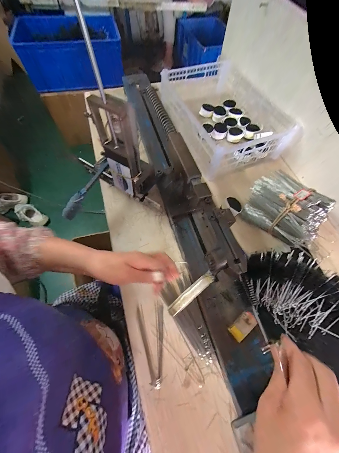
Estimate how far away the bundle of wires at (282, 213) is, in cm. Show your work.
Edges: (254, 182), (325, 221)
True span ≈ 20.7 cm
Span in the image = √((325 - 254)² + (221 - 182)²) = 81 px
Focal length ≈ 180 px
Distance = focal length × true span / span in the image = 180 × 20.7 / 81 = 46.0 cm
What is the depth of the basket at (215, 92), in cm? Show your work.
Edges: (198, 65), (255, 164)
True span ≈ 37.8 cm
Span in the image = √((255 - 198)² + (164 - 65)²) = 114 px
Distance = focal length × true span / span in the image = 180 × 37.8 / 114 = 59.7 cm
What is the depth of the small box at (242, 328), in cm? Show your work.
Edges: (253, 315), (232, 337)
True span ≈ 5.8 cm
Span in the image = √((253 - 232)² + (337 - 315)²) = 30 px
Distance = focal length × true span / span in the image = 180 × 5.8 / 30 = 34.8 cm
